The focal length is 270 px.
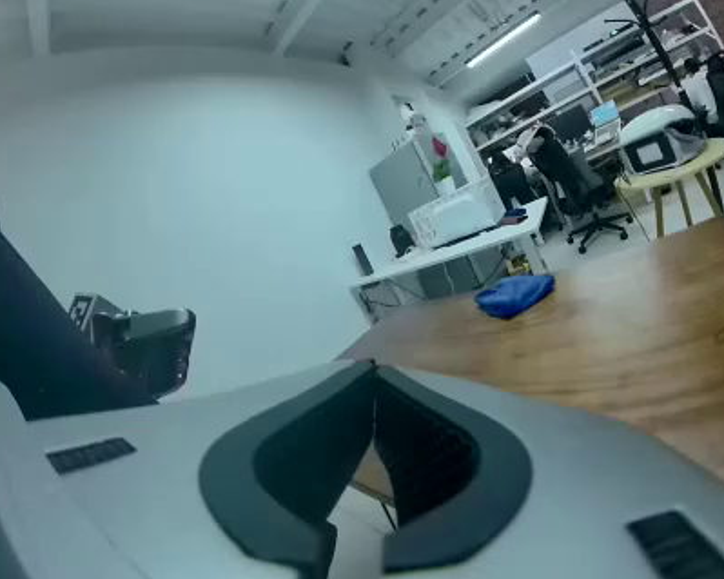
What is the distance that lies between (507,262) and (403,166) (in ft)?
3.904

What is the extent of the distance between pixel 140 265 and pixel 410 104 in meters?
2.720

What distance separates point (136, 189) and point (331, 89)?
179.1 centimetres

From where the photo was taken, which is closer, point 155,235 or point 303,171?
point 155,235

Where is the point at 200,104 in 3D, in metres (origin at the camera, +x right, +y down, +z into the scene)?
(-1.049, -1.102, 1.338)

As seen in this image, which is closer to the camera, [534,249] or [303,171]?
[534,249]

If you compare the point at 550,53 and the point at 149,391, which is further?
the point at 550,53

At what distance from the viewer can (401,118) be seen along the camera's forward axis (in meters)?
2.214

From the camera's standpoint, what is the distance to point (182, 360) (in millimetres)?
310

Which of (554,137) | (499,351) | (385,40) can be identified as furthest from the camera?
(385,40)

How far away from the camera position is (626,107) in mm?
1912

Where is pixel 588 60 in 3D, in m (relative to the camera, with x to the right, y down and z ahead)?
(3.107, -2.948, 2.160)

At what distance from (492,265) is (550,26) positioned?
4.103 m

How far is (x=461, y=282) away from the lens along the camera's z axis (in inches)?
76.10

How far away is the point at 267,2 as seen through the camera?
1.301 meters

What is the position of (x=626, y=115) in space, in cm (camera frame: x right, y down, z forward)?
(322.1, -193.0, 199.9)

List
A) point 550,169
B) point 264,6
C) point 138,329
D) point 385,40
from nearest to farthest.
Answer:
point 138,329 → point 264,6 → point 550,169 → point 385,40

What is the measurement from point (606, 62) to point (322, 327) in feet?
15.754

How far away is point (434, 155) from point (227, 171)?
142.7cm

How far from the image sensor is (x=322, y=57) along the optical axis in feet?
6.912

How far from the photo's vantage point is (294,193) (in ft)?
5.529

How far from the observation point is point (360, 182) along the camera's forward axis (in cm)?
205.0

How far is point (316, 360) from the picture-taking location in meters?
1.622
